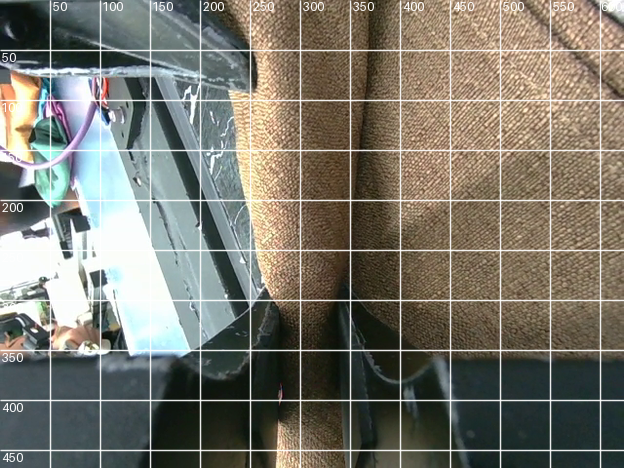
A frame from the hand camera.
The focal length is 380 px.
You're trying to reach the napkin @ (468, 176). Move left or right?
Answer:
For the napkin @ (468, 176), it's right.
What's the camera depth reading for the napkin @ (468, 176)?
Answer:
About 0.095 m from the camera.
